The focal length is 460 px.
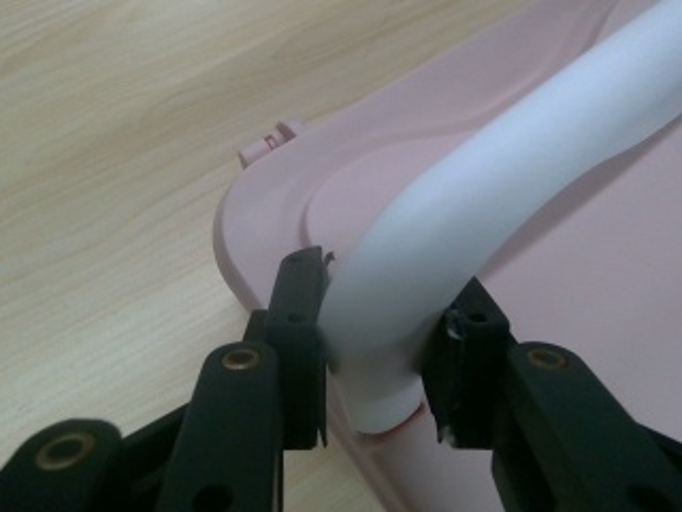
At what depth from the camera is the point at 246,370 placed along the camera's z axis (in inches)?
2.69

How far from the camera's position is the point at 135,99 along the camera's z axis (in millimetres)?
282

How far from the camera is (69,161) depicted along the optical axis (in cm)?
26.6

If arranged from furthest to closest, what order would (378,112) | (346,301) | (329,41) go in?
1. (329,41)
2. (378,112)
3. (346,301)

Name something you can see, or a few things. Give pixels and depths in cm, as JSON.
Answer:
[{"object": "pink box", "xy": [642, 310], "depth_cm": 13.9}, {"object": "white handle", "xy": [521, 173], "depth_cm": 7.7}]

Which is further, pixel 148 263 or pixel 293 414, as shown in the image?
pixel 148 263

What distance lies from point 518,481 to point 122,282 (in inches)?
9.49

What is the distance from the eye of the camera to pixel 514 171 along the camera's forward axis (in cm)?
7.7

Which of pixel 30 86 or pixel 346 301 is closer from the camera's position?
pixel 346 301

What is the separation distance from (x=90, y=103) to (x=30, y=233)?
0.285ft

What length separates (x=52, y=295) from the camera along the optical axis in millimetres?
247

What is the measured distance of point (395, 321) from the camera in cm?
8.1

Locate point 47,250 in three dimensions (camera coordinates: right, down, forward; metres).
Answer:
(-0.165, -0.003, 0.252)

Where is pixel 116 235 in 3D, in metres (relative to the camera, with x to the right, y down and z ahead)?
(-0.130, -0.012, 0.261)

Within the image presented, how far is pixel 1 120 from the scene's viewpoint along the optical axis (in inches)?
10.37

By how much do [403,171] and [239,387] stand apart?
0.081m

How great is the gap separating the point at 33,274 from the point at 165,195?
0.274ft

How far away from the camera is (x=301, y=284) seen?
0.297 feet
